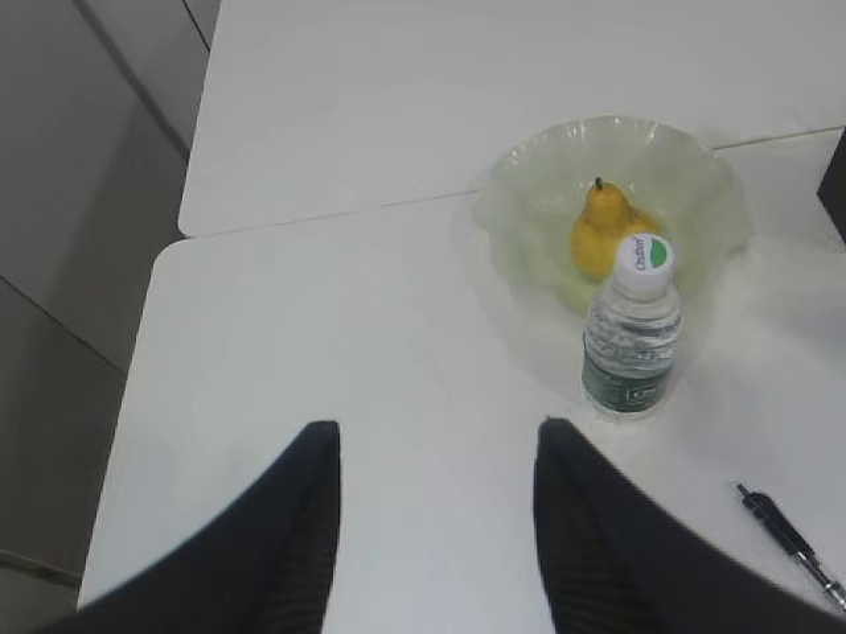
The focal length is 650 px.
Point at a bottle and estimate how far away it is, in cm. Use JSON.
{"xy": [632, 326], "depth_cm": 39.3}
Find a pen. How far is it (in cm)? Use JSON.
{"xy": [756, 501], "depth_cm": 43.7}
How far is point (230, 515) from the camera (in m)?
0.09
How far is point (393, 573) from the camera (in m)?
0.46
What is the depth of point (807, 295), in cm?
52.6
